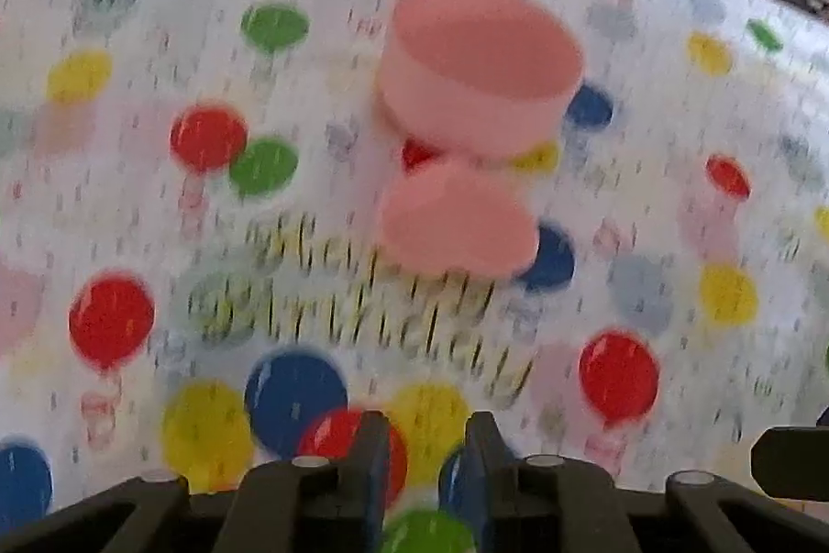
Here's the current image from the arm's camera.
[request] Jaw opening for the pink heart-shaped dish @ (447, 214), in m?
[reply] 0.078m
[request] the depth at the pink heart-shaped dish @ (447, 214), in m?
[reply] 0.330m
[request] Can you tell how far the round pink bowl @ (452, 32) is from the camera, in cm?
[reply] 38.5cm
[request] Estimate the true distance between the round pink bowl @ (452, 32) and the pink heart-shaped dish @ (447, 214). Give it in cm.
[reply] 12.4cm
